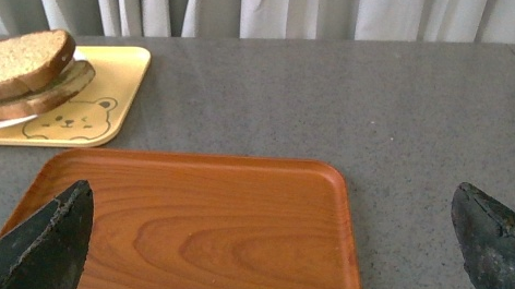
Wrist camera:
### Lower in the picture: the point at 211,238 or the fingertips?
the point at 211,238

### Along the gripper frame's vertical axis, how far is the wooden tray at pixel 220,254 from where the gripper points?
231 mm down

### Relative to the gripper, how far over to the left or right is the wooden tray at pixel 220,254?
22 mm left

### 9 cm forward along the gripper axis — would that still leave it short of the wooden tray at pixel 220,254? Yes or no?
yes

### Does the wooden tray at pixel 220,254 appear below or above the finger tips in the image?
below

